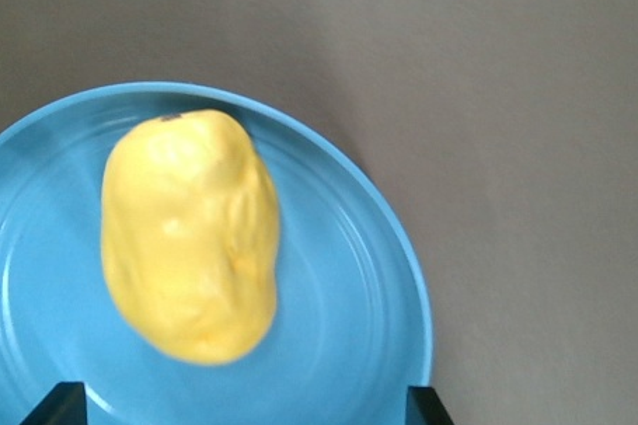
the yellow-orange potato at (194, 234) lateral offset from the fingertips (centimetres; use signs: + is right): -1.8
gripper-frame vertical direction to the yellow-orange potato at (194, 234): up
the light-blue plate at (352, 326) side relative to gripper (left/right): right
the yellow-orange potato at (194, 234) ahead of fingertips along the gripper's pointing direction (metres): 0.009
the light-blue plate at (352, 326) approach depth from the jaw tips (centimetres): 5.5
